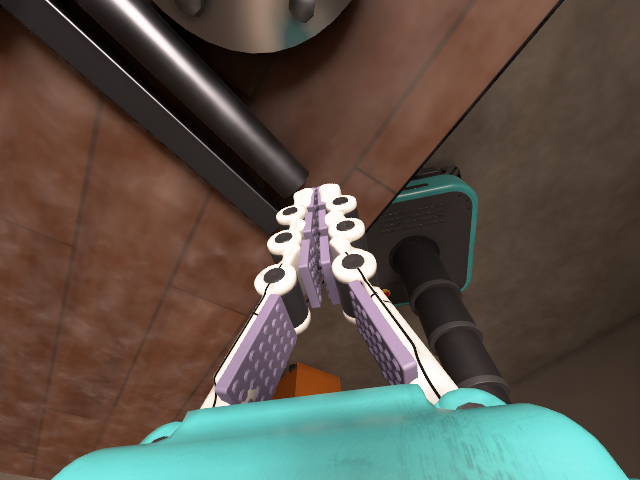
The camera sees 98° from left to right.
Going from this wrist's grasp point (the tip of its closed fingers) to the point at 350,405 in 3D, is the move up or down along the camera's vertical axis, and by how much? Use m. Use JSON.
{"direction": "down", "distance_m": 0.040}

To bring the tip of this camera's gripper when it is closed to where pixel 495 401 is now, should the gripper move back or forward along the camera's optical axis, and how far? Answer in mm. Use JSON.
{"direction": "back", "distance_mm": 99}

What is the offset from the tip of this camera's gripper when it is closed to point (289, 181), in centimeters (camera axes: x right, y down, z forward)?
(-2.5, -3.5, 7.2)

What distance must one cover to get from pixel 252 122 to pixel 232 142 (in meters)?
0.021

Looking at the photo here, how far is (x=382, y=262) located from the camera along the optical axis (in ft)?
3.654

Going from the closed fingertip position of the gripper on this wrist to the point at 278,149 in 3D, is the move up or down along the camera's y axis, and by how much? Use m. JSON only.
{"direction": "up", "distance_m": 0.058}

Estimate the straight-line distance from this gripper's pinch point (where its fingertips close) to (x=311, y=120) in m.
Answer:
0.115

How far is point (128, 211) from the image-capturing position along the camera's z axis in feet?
0.886

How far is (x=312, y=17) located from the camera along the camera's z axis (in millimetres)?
172

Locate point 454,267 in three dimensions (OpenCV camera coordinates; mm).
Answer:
(549, 112, 1129)

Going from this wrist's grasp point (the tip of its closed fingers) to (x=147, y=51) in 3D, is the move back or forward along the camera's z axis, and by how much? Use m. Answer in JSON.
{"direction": "forward", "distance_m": 0.025}

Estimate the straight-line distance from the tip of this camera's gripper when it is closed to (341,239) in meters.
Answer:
0.044

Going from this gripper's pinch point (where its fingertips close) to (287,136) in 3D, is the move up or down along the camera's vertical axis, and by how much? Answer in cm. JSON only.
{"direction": "up", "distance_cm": 7.5}

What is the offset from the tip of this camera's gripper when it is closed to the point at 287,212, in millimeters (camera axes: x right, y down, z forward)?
(-16, -1, -15)

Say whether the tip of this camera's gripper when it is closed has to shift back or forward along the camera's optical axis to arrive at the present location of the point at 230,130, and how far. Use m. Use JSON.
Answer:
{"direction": "forward", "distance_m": 0.051}

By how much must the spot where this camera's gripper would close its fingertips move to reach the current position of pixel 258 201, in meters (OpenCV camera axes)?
(-0.056, -0.023, 0.101)

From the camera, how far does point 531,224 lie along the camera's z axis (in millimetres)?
1298

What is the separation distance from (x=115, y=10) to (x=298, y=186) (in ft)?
0.496

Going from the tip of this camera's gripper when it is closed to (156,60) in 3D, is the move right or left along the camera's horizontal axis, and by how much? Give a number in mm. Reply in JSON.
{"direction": "left", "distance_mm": 105}
